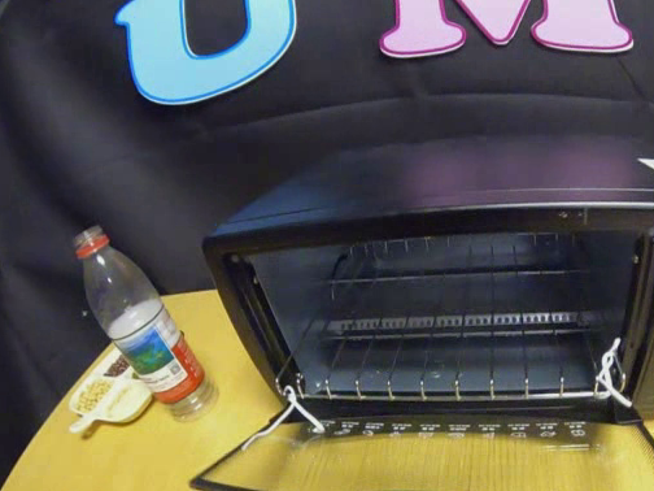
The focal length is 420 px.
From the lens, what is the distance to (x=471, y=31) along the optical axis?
47.9 centimetres

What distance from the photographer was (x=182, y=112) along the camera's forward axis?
2.015 feet

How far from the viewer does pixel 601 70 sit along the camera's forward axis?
0.448 meters

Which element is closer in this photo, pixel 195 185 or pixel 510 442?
pixel 510 442

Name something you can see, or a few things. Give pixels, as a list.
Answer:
- black toaster oven [497, 281]
- clear water bottle [140, 326]

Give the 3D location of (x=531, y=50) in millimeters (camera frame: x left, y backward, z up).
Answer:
(-242, -467, 327)

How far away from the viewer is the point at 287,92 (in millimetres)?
573

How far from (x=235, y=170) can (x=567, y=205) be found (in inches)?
21.52

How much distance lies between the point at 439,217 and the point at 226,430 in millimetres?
290

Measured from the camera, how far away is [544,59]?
46.7 cm

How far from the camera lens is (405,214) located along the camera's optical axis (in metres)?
0.203

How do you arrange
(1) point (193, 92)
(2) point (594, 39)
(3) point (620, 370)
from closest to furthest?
1. (3) point (620, 370)
2. (2) point (594, 39)
3. (1) point (193, 92)

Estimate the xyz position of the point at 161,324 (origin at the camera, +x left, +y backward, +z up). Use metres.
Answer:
(0.154, -0.352, -0.070)

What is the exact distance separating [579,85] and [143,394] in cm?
70.4

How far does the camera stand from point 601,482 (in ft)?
0.610

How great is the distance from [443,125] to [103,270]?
459mm

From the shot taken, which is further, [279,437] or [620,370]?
[279,437]

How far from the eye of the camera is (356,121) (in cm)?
57.1
